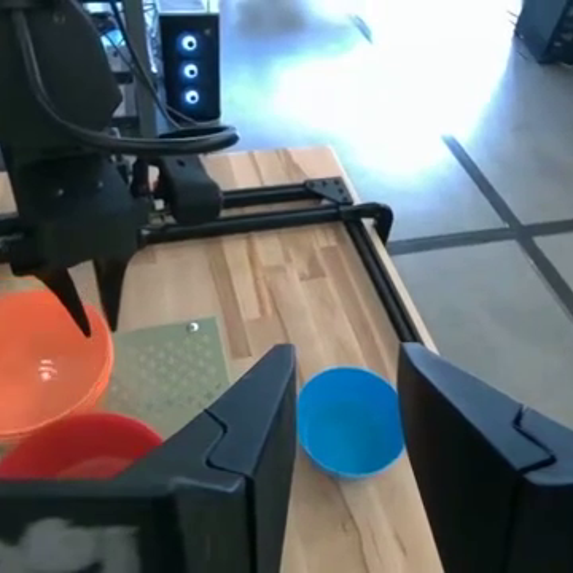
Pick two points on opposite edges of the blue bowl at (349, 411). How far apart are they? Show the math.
Physical size ~ 11.4 cm
Edges: (350, 368), (350, 478)
Size in pixels = 478 - 368 = 110 px
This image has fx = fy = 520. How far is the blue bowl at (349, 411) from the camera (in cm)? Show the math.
Depth = focal length * physical size / size in pixels = 520 * 11.4 / 110 = 53.9 cm
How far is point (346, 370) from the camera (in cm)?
56.9
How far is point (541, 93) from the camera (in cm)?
306.4
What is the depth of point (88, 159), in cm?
28.9
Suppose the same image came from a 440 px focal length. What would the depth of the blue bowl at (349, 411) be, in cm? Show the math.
Depth = focal length * physical size / size in pixels = 440 * 11.4 / 110 = 45.6 cm
